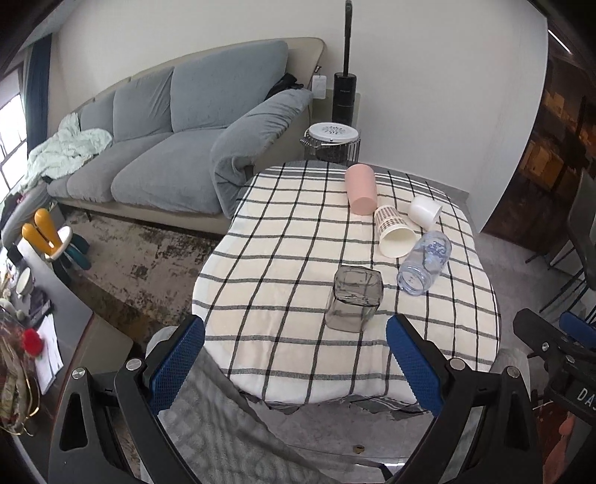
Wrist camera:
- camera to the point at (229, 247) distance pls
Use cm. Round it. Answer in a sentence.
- The depth of the point at (229, 247) is 43 centimetres.
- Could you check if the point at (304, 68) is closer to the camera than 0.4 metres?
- nope
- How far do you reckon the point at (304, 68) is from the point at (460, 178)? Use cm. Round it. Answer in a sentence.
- The segment joining the point at (304, 68) and the point at (460, 178) has a length of 123 centimetres.
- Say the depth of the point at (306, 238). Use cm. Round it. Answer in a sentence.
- The point at (306, 238) has a depth from the camera of 44 centimetres.
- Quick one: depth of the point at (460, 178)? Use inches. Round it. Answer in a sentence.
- The point at (460, 178) has a depth from the camera of 48 inches.
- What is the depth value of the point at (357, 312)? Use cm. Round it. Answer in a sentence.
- The distance from the camera to the point at (357, 312) is 27 centimetres.
